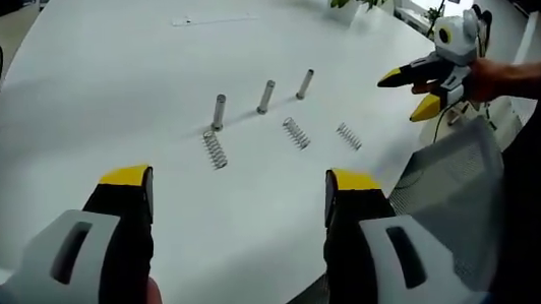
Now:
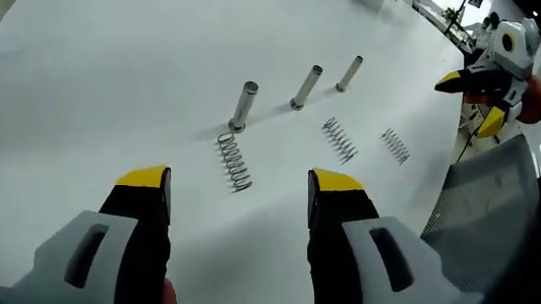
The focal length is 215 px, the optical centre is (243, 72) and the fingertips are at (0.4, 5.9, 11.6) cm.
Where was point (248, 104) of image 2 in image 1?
[221, 111]
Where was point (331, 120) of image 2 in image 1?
[288, 119]
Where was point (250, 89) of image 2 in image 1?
[222, 100]
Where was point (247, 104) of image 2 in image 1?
[220, 111]
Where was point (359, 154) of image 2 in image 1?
[312, 143]
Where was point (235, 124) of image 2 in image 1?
[215, 125]
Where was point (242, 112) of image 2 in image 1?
[218, 117]
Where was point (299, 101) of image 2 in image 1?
[263, 107]
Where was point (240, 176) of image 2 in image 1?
[219, 159]
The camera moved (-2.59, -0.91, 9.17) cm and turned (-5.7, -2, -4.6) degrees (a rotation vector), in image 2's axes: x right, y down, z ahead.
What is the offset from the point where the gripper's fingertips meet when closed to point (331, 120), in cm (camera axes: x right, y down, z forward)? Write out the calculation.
Match in image 1: (288, 119)
Lens distortion: too large to triangulate
Estimated depth ≈ 23.9 cm
Right of the camera ≈ 10.5 cm
Down from the camera ≈ 5.7 cm
From the fingertips = (right, down, depth) - fingertips = (10.5, 5.7, 23.9) - (0.4, 5.9, 11.6) = (10.1, -0.2, 12.3) cm
Would closing now pinch that exact spot? no
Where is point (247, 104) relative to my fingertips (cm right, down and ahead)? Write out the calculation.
Match in image 1: (220, 111)
Lens distortion: too large to triangulate
Estimated depth ≈ 17.6 cm
Right of the camera = (x - centre x) * depth / focal length = (247 - 243) * 17.6 / 215 = 0.3 cm
Down from the camera = (y - centre y) * depth / focal length = (104 - 72) * 17.6 / 215 = 2.6 cm
From the fingertips = (right, down, depth) - fingertips = (0.3, 2.6, 17.6) - (0.4, 5.9, 11.6) = (-0.1, -3.3, 6.0) cm
Would closing now pinch that exact spot? no
